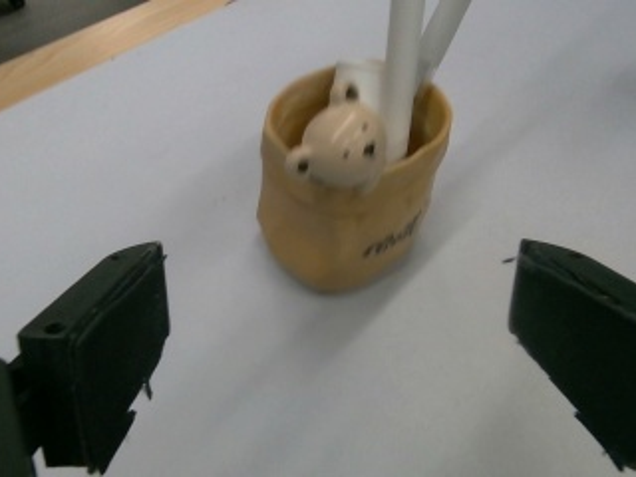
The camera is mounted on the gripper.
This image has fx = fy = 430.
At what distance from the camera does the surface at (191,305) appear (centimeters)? ~20.9 centimeters
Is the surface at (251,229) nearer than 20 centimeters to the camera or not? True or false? false
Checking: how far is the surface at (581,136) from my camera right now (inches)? ~11.3 inches
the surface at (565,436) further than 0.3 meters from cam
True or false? false
